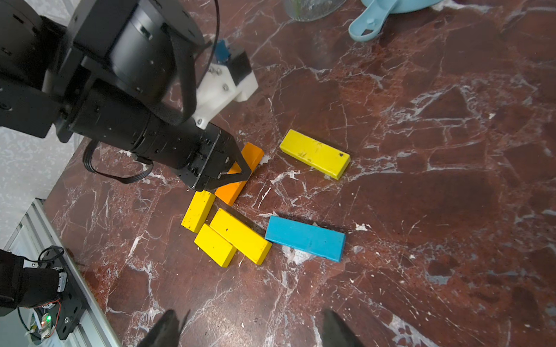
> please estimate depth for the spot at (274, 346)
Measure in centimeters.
About 26.1 centimeters
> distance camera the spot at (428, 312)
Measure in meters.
About 0.233 meters
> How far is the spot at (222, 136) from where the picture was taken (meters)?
About 0.243 meters
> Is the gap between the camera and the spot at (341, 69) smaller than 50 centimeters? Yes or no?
Yes
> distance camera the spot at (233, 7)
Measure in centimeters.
About 52.7 centimeters
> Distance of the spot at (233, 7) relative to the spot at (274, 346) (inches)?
About 23.3 inches
